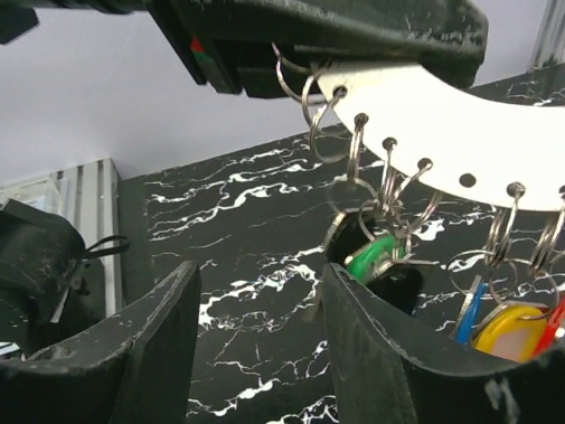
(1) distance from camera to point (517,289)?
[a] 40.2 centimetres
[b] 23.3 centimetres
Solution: [a]
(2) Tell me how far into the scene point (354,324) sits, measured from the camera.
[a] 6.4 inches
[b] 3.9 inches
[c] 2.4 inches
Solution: [b]
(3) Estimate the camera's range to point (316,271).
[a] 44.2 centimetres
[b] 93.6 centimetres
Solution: [a]
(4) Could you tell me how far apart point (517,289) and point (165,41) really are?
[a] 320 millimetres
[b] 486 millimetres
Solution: [b]
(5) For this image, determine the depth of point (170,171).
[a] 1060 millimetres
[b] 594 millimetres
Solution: [b]
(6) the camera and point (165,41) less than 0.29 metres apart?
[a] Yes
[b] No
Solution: [b]
